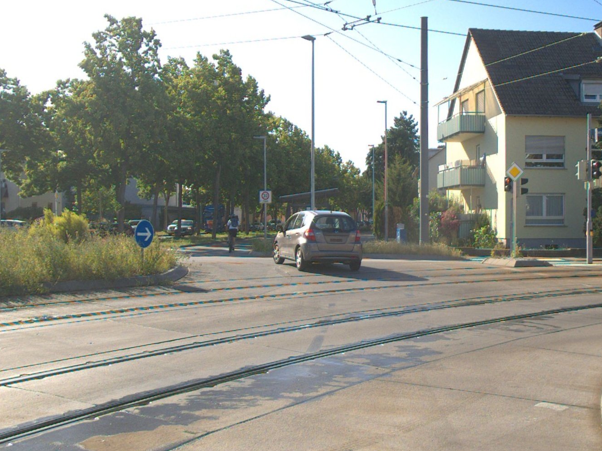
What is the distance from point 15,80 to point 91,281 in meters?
40.4

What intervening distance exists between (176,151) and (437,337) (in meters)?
41.4

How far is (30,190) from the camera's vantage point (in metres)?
62.6

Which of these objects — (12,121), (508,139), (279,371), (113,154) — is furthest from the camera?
(12,121)

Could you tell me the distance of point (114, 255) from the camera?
51.4 ft

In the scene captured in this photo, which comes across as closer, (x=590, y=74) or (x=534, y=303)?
(x=534, y=303)

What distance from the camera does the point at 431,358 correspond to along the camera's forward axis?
8047mm

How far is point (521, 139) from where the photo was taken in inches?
1417

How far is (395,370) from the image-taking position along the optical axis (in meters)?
7.36

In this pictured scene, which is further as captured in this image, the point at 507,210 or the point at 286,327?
the point at 507,210

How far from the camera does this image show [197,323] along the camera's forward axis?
10.3 meters

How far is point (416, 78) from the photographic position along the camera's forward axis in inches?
1193

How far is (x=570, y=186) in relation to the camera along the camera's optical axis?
36188 millimetres

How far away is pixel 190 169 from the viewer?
5318 centimetres

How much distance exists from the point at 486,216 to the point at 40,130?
29386 millimetres

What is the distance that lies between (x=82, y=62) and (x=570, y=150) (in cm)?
2923

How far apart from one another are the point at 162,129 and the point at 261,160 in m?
17.3

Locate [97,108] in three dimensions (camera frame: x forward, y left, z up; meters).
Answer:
(42.59, 11.68, 6.42)

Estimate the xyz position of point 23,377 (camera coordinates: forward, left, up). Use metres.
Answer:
(7.07, 2.62, -1.37)

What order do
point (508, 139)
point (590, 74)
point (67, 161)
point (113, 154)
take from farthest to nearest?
point (67, 161), point (113, 154), point (590, 74), point (508, 139)

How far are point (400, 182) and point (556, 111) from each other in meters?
42.5

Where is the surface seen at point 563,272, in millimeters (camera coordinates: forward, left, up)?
(18768, -6831, -1173)
